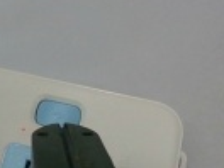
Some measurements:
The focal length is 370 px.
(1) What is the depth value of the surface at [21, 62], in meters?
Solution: 0.190m
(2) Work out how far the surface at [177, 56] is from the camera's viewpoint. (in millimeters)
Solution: 202mm
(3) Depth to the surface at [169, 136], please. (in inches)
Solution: 6.0in
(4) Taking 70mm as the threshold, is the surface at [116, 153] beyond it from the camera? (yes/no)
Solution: Yes
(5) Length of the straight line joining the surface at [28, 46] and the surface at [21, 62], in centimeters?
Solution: 0.9cm
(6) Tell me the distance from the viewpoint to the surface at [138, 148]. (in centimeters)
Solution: 14.8cm
